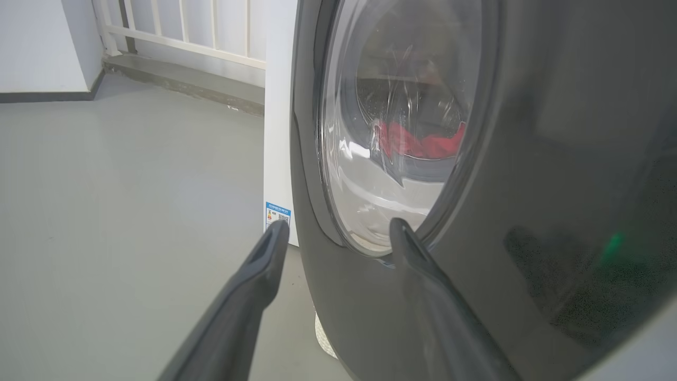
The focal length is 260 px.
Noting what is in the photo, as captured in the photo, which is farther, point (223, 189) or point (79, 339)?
point (223, 189)

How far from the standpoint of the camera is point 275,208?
23.38 inches

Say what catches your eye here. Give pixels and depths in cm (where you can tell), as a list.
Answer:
- white railing (185,26)
- washing machine door (529,159)
- red clothes (418,145)
- blue label (277,216)
- white washing machine (277,106): 46.4 cm
- grey floor (133,211): 63.9 cm

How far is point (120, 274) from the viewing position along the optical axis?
518 mm

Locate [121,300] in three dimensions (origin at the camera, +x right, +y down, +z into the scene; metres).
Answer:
(-0.424, 0.189, 0.482)

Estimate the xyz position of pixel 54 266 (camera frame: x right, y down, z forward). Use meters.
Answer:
(-0.580, 0.128, 0.487)

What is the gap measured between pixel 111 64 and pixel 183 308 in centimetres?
125.0

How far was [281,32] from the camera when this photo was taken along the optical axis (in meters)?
0.394

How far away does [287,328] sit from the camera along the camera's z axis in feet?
1.750

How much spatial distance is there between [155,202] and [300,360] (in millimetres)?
554

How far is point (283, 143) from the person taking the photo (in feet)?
1.641

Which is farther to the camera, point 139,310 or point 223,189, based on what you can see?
point 223,189

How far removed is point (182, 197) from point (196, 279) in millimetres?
279

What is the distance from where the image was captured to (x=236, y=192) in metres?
0.791

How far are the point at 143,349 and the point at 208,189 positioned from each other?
45.4cm

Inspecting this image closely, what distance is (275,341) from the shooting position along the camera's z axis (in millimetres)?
508

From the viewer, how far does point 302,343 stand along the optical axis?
0.520 metres
